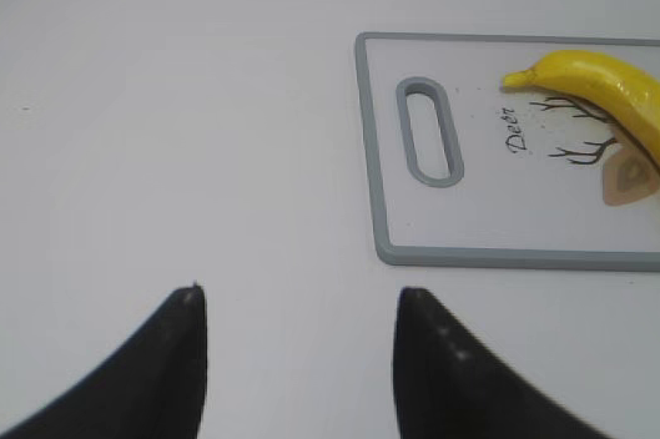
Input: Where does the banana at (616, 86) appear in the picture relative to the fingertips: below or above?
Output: Above.
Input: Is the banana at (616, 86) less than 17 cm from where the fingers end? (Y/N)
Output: N.
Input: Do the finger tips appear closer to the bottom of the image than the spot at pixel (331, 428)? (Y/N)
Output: N.
